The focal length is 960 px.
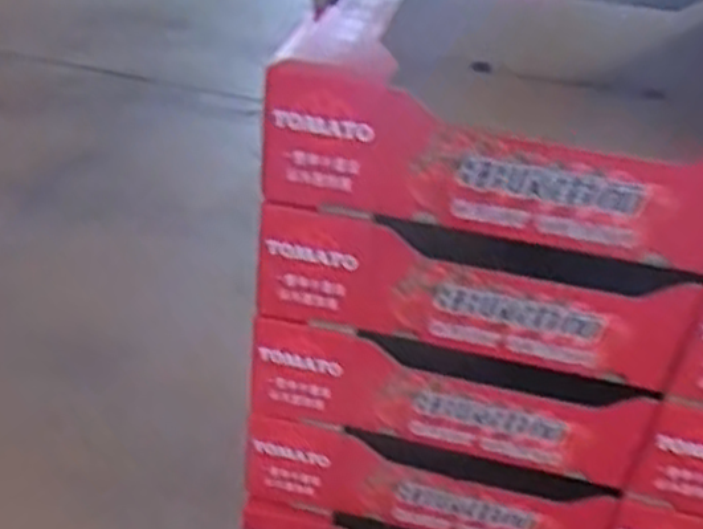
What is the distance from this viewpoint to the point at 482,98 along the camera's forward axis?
0.92 metres

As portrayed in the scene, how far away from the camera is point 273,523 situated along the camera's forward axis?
0.87 metres

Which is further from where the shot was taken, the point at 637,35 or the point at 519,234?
the point at 637,35

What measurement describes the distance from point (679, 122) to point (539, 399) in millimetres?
320

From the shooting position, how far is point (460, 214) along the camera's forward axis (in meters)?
0.68

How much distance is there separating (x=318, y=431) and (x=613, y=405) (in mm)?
243

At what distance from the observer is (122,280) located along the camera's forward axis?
7.630ft

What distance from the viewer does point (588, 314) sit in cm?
69.9

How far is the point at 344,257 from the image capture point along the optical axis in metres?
0.72

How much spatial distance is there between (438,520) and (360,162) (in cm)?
34.0

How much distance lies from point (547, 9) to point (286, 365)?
1.223 feet

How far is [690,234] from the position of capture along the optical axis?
645 mm

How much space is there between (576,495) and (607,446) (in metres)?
0.06

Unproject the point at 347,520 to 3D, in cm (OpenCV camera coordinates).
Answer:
(-0.4, 23.1, 85.0)

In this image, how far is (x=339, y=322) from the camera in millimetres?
746

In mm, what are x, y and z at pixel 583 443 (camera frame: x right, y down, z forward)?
(184, 144, 771)

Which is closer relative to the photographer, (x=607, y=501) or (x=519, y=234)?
(x=519, y=234)

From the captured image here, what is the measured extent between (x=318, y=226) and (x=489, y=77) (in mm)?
278

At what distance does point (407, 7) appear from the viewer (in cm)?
83.0

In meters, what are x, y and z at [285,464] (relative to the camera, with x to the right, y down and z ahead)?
(-0.059, 0.177, 0.832)
